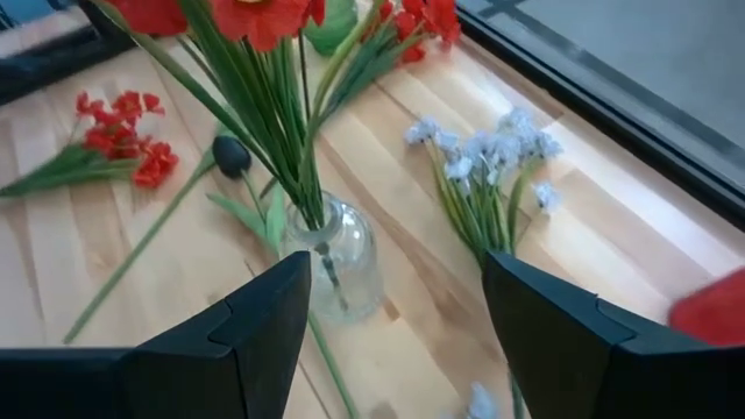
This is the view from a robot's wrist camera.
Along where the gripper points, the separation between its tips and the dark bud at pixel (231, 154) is 27.6 centimetres.
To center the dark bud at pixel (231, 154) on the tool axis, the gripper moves 15.1 centimetres to the left and 2.8 centimetres down.
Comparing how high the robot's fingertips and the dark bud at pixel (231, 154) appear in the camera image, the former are lower.
